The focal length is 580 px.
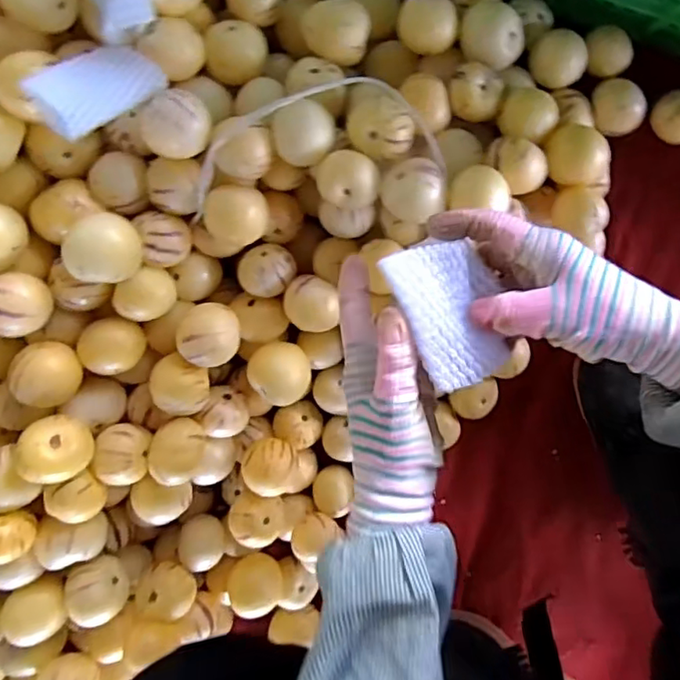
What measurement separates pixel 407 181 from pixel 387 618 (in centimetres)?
30.1

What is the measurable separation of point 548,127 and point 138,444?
1.450ft

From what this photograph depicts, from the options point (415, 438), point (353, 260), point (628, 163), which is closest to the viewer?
point (415, 438)

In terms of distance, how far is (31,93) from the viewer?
16.42 inches

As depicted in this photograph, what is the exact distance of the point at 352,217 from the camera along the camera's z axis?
0.495m

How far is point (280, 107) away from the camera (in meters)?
0.451

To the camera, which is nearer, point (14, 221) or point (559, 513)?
point (14, 221)

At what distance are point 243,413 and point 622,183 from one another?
419 millimetres

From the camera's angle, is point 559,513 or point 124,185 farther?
point 559,513

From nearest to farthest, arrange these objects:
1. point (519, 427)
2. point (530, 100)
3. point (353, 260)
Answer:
point (353, 260) < point (530, 100) < point (519, 427)

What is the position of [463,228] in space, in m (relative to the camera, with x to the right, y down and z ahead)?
(0.076, -0.068, 0.341)

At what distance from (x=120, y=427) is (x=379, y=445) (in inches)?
11.19

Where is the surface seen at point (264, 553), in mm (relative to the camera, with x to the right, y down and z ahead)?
(-69, 210, 636)

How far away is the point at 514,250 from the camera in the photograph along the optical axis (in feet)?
1.081

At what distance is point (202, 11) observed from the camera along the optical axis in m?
0.480

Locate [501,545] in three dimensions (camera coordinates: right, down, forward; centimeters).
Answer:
(17.8, 21.6, 63.5)

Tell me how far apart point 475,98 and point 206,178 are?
0.230 m

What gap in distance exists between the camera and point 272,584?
0.632 meters

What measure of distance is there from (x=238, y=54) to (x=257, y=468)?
0.361 metres

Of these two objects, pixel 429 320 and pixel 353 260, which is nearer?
pixel 429 320

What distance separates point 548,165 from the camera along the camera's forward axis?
46.2cm

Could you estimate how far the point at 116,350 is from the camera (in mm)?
525

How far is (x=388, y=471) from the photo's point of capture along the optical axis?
0.352 metres
